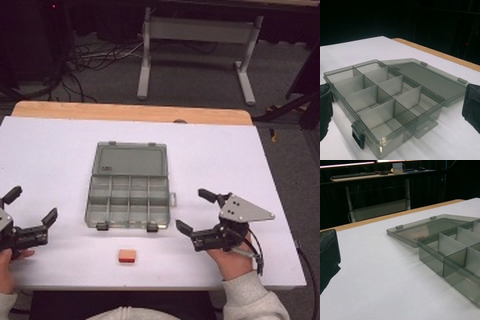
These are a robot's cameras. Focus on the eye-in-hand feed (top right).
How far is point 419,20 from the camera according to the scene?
148.7 centimetres

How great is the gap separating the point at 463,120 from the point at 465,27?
1402 millimetres

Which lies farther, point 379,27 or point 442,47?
point 442,47

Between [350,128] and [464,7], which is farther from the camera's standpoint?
[464,7]

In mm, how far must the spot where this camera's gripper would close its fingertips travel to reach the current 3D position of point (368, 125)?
123

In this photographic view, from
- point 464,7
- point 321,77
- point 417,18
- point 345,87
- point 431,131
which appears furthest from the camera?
point 417,18

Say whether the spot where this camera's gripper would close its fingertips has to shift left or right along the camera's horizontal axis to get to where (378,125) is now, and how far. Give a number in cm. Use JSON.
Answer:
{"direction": "left", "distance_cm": 3.2}

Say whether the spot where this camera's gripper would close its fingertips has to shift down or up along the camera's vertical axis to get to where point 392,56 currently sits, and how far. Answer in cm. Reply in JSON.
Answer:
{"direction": "up", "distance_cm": 8.3}

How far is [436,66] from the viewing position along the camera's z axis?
438mm

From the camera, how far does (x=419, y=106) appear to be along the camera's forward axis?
0.28 metres

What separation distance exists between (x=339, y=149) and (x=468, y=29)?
1552mm

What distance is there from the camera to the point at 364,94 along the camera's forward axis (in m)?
0.24

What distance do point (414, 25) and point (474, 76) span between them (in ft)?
4.01

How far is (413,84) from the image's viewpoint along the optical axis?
0.914 ft

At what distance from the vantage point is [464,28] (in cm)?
144.4

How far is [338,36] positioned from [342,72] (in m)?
0.70

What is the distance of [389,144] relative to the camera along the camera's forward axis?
18.0 centimetres

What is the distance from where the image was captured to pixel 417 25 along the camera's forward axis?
1.51 metres

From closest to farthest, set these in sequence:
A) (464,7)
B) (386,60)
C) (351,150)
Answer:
(351,150)
(386,60)
(464,7)

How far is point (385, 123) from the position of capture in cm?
23.2

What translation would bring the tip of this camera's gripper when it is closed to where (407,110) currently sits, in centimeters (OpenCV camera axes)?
(1.2, 3.8, 9.7)

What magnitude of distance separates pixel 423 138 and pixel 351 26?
0.92 m

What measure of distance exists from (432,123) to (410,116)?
31 mm

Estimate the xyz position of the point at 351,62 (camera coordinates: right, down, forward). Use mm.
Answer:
(-148, -53, 423)

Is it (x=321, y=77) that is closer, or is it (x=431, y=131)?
(x=431, y=131)

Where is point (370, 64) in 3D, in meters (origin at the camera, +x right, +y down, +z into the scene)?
(-0.070, -0.038, 0.344)

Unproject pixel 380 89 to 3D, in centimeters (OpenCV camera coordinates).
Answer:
(-3.3, 1.7, 25.0)
